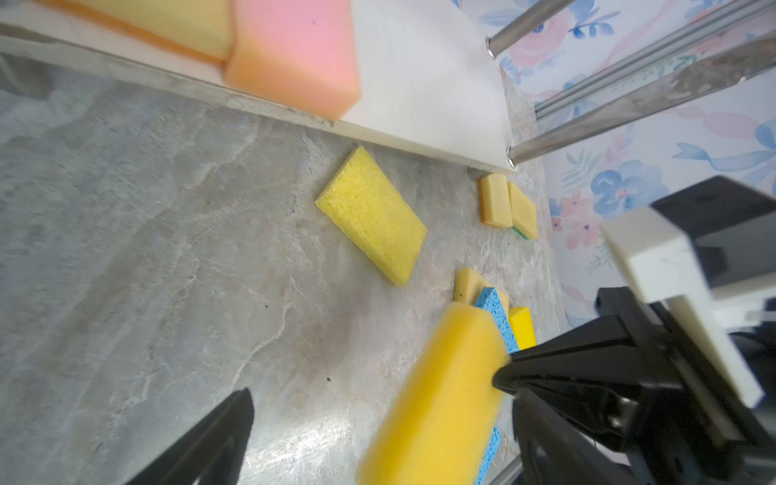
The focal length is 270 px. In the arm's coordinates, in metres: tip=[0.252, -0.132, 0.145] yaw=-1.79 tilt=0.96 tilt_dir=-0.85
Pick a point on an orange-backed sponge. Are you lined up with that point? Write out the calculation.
Orange-backed sponge: at (429, 445)
Spot straight below the gripper: (255, 364)
Gap right in the picture ~ 0.055 m
Gap up in the picture ~ -0.031 m
Picture right, in the arm's axes = (cos(yaw), sin(yaw)) = (cos(-1.79), sin(-1.79)) = (-0.217, -0.976)
Picture up, in the arm's axes = (-sin(yaw), cos(yaw)) = (0.976, -0.217)
Move = gap right * picture right + gap up * picture up = 0.055 * (-0.217, -0.976) + (-0.031) * (0.976, -0.217) = (-0.042, -0.047) m
Target = tip + move = (0.252, -0.132) + (-0.042, -0.047) = (0.210, -0.179) m
Length of the move = sqrt((-0.042)**2 + (-0.047)**2) = 0.063 m
Lined up (within 0.02 m)? 0.063 >= 0.02, so no
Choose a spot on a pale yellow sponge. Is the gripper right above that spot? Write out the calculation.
Pale yellow sponge: at (362, 203)
Spot straight below the gripper: (255, 364)
Gap right in the picture ~ 0.078 m
Gap up in the picture ~ 0.131 m
Picture right, in the arm's axes = (cos(yaw), sin(yaw)) = (cos(-1.79), sin(-1.79)) = (-0.217, -0.976)
Picture up, in the arm's axes = (-sin(yaw), cos(yaw)) = (0.976, -0.217)
Move = gap right * picture right + gap up * picture up = 0.078 * (-0.217, -0.976) + 0.131 * (0.976, -0.217) = (0.111, -0.105) m
Target = tip + move = (0.252, -0.132) + (0.111, -0.105) = (0.363, -0.237) m
Length of the move = sqrt(0.111**2 + (-0.105)**2) = 0.153 m
Lined up (within 0.02 m)? 0.153 >= 0.02, so no
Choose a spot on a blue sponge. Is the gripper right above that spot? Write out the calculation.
Blue sponge: at (486, 297)
Spot straight below the gripper: (255, 364)
Gap right in the picture ~ 0.264 m
Gap up in the picture ~ 0.056 m
Picture right, in the arm's axes = (cos(yaw), sin(yaw)) = (cos(-1.79), sin(-1.79)) = (-0.217, -0.976)
Picture up, in the arm's axes = (-sin(yaw), cos(yaw)) = (0.976, -0.217)
Move = gap right * picture right + gap up * picture up = 0.264 * (-0.217, -0.976) + 0.056 * (0.976, -0.217) = (-0.003, -0.270) m
Target = tip + move = (0.252, -0.132) + (-0.003, -0.270) = (0.249, -0.402) m
Length of the move = sqrt((-0.003)**2 + (-0.270)**2) = 0.270 m
Lined up (within 0.02 m)? 0.270 >= 0.02, so no
